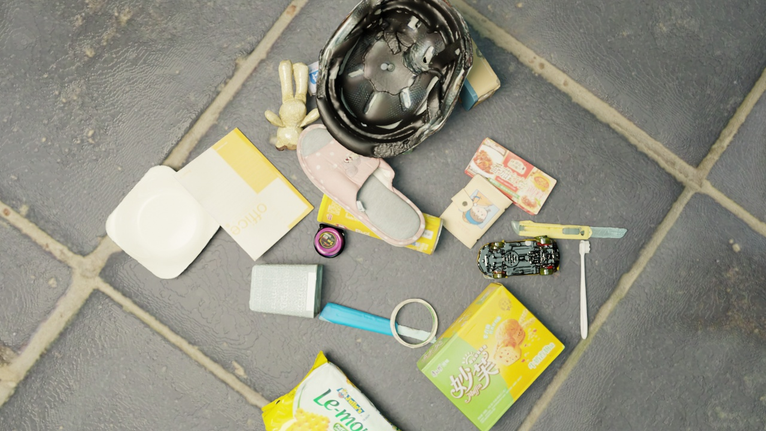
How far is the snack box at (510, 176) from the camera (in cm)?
100.8
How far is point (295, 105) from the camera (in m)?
0.925
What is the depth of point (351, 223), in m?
0.934
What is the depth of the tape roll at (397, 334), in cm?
98.2
